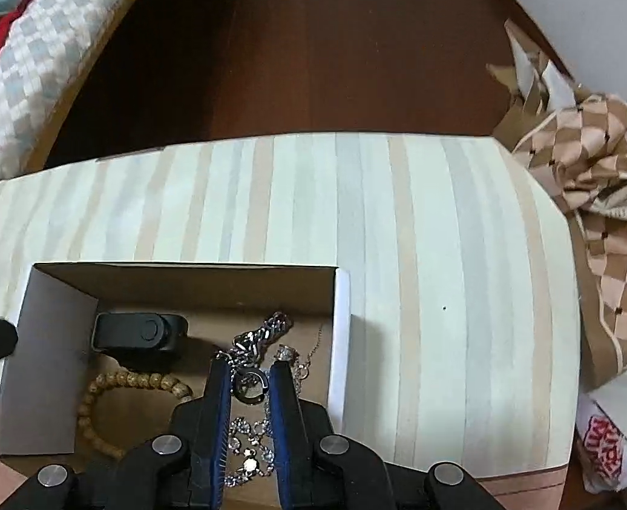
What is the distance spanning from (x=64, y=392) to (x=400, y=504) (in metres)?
0.214

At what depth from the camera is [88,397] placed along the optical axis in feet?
0.636

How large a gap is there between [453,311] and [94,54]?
0.653 m

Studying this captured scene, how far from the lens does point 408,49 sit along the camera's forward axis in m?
0.906

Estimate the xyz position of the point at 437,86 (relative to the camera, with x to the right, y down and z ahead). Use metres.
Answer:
(0.328, -0.421, 0.843)

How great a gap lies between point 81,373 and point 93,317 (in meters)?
0.040

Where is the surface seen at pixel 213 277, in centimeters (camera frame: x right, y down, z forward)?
(-4.5, 1.0, 16.5)

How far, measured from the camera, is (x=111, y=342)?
0.533 feet

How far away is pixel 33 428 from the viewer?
152 mm

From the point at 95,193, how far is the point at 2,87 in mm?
346

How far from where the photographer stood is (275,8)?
1.058 meters

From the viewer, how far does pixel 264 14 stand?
104.8 cm

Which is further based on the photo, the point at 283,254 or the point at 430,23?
the point at 430,23

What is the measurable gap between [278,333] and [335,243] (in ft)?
0.210

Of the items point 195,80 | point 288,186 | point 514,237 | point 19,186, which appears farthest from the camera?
point 195,80

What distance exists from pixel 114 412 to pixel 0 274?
0.186 metres

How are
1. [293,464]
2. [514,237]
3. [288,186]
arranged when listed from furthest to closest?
[288,186]
[514,237]
[293,464]

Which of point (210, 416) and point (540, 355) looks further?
point (540, 355)

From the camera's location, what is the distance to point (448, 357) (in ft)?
0.627

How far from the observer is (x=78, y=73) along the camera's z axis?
453 millimetres

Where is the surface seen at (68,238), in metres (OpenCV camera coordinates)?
(-0.193, -0.015, 0.251)

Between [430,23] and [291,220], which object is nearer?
[291,220]

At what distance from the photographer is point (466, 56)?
885mm
